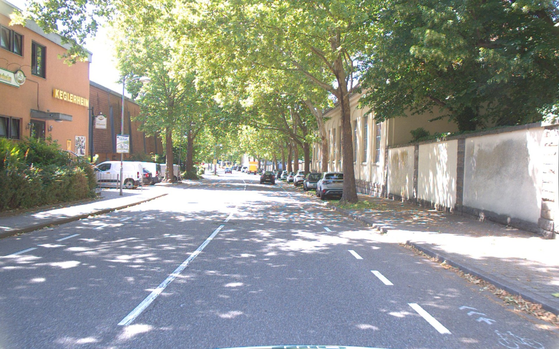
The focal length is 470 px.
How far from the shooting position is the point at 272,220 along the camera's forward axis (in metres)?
14.6

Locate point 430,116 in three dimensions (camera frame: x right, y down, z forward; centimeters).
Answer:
(882, -320, 2836)

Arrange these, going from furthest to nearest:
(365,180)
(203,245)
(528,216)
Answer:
(365,180)
(528,216)
(203,245)

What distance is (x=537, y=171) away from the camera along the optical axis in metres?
11.8

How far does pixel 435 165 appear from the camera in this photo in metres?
19.4

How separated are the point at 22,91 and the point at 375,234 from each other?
664 inches

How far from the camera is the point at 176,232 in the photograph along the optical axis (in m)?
11.6

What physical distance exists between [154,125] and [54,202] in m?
28.6

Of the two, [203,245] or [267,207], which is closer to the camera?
[203,245]

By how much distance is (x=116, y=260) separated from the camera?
7772 mm

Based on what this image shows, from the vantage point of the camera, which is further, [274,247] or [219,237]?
[219,237]

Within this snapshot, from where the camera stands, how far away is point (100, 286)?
6.15m

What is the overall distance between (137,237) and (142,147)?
141 ft

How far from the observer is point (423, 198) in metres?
21.0

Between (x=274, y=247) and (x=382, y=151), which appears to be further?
(x=382, y=151)

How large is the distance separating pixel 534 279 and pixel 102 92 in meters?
39.0

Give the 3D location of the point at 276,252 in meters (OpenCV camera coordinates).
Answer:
(-0.15, 1.46, 8.92)

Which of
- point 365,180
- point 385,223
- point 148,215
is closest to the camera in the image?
point 385,223

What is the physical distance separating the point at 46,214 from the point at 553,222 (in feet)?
44.8

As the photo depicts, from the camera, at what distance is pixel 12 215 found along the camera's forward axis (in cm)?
1320

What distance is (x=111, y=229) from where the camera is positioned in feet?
39.1

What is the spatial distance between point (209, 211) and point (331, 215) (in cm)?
451

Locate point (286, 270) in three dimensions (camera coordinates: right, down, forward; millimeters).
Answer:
(31, 1464, 7292)
